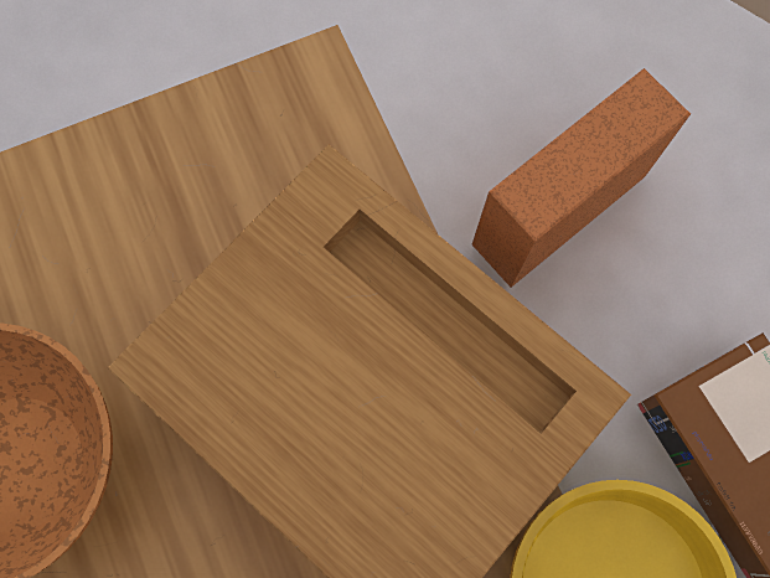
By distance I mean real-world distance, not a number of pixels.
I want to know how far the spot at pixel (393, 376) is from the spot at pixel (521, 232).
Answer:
around 3 inches
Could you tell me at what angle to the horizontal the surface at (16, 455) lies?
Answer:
around 0 deg
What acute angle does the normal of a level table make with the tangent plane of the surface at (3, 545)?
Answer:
around 37 deg
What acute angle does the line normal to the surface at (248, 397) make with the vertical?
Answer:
around 0 deg
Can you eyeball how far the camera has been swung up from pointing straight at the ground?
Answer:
around 16 deg
